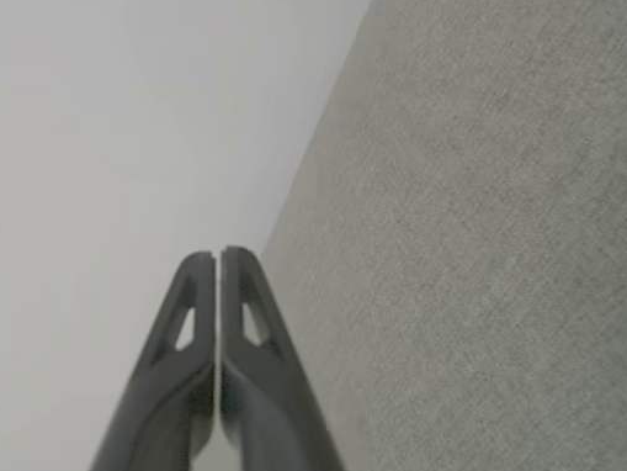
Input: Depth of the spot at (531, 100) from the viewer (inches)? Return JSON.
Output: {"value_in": 8.5}
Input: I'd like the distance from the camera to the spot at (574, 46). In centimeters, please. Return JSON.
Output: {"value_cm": 20.2}
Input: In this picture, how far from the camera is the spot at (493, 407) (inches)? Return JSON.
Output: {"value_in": 8.4}
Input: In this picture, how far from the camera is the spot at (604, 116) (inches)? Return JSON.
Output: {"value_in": 7.4}
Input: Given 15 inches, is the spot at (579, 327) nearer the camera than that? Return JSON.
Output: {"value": true}
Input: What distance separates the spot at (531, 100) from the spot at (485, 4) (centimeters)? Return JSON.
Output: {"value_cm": 5.8}
